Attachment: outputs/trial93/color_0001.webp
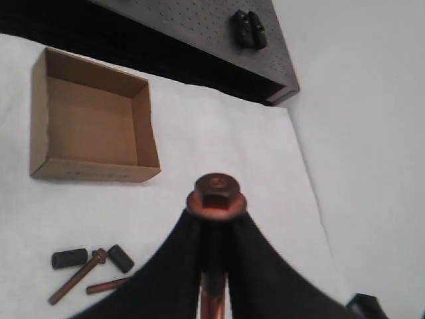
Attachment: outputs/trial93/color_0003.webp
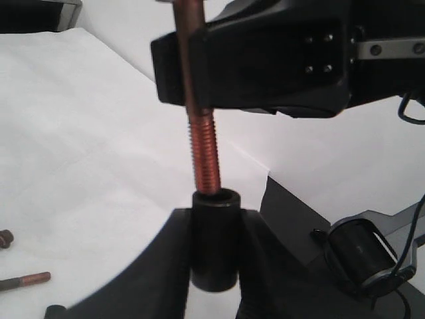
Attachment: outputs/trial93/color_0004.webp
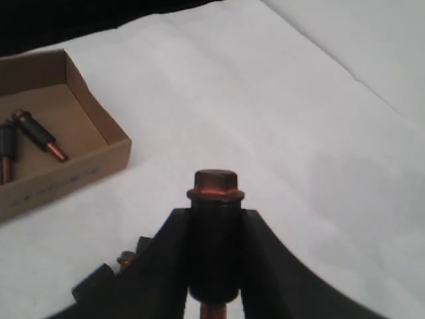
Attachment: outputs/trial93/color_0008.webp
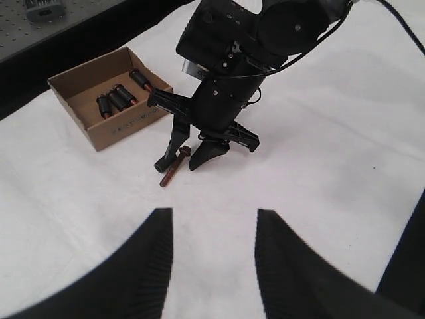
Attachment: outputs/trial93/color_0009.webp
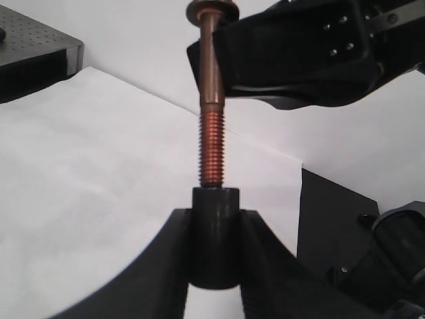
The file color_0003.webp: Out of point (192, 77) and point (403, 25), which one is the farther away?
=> Point (403, 25)
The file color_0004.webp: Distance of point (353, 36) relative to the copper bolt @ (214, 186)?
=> 0.617 metres
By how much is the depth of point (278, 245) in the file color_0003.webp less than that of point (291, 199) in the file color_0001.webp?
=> 0.627 metres
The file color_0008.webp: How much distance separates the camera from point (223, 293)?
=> 0.377 metres
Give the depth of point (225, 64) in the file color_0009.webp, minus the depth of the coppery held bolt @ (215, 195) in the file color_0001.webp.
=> 0.020 metres
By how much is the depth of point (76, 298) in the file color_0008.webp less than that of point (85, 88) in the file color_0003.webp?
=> 0.538 metres
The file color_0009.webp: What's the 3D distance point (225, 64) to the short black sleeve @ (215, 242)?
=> 0.064 metres
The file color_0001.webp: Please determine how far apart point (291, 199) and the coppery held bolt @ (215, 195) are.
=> 0.645 metres
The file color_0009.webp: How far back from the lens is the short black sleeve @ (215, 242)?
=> 0.104 metres
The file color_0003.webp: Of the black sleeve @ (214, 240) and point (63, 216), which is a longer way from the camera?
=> Point (63, 216)
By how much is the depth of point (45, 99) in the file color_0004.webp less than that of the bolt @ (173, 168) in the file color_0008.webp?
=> 0.090 metres
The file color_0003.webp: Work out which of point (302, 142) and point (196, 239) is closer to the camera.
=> Point (196, 239)
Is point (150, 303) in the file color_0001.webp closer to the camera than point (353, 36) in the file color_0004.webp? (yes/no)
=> Yes
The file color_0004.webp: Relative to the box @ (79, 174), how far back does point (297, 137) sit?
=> 0.173 metres
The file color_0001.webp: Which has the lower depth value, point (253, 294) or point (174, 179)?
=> Point (253, 294)
